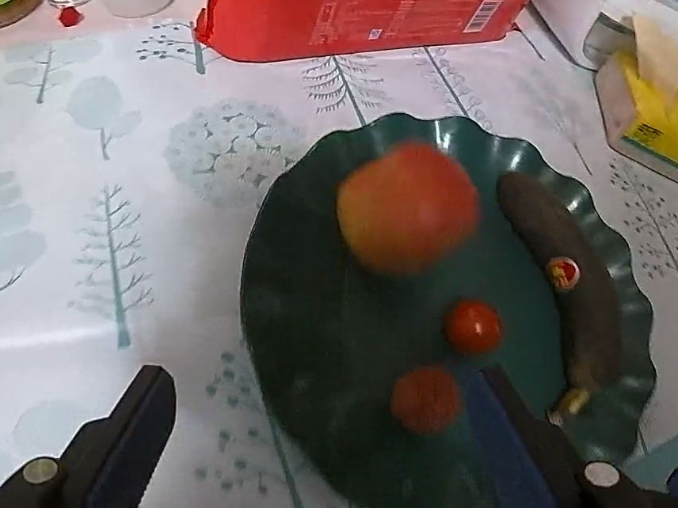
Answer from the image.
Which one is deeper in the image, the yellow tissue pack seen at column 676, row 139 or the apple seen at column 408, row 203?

The yellow tissue pack.

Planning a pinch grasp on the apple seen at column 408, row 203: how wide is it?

Roughly 66 mm.

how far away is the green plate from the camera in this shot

Roughly 237 mm.

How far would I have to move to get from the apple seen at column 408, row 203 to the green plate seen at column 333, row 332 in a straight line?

Roughly 73 mm.

